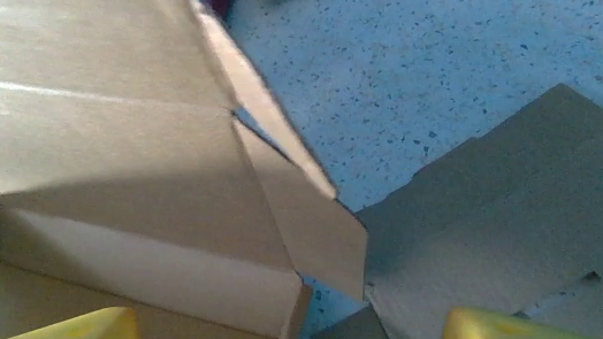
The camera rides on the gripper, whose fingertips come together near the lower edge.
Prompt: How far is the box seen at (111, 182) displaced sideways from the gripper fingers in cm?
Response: About 7.5cm left.

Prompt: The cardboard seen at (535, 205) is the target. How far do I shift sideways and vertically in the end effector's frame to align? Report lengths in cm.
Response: Go 10.9cm right and 3.1cm down.

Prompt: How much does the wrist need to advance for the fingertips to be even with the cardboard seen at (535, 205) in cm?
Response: About 10.0cm, forward only.

